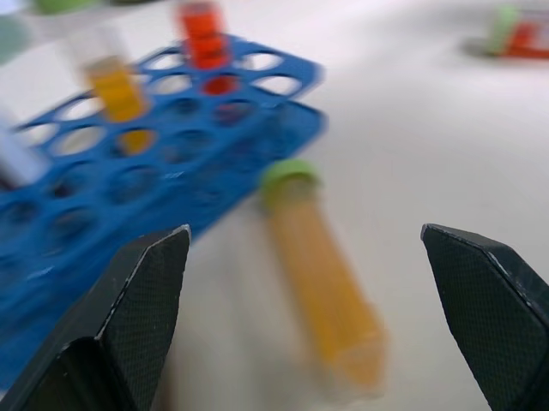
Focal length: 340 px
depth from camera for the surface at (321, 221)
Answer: ~6.5 inches.
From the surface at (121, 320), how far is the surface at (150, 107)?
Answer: ~7.5 inches.
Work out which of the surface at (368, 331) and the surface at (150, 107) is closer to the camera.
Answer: The surface at (368, 331).
